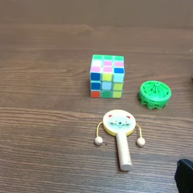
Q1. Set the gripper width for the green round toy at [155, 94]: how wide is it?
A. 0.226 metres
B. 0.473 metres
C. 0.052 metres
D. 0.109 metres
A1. C.

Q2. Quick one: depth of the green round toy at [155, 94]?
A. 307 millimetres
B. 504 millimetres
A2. A.

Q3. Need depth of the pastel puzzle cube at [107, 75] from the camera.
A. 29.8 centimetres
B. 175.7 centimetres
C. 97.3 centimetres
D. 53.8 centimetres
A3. A.

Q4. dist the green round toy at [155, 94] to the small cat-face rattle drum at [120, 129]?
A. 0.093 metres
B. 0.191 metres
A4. A.

